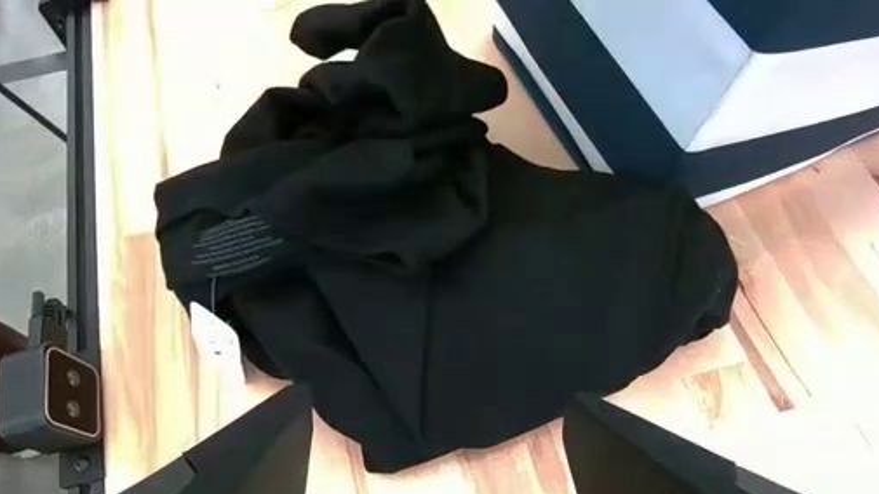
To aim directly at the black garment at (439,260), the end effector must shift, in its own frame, down.
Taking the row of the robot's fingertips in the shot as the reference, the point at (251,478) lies below it.
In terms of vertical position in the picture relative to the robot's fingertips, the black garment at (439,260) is further up.
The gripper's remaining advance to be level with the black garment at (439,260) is 195 mm.
